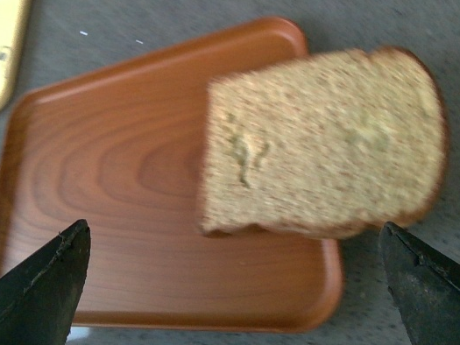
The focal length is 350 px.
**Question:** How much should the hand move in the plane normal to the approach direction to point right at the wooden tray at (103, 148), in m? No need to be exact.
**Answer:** 0.10 meters to the left, then 0.08 meters down.

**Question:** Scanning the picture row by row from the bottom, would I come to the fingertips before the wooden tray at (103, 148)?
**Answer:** Yes.

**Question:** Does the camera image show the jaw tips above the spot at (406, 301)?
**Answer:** Yes.

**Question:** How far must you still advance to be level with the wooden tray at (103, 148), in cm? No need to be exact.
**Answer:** 20 centimeters.

